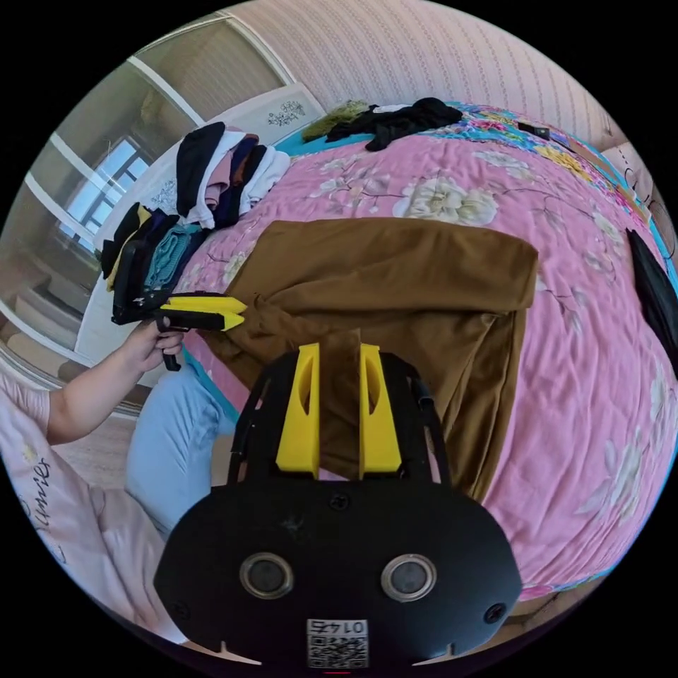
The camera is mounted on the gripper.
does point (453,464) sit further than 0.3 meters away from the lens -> No
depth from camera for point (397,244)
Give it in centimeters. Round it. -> About 19 centimeters
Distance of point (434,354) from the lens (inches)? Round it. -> About 6 inches
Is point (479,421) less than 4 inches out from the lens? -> No
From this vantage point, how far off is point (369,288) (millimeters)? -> About 195 millimeters
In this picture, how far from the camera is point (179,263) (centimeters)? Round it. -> About 51 centimeters
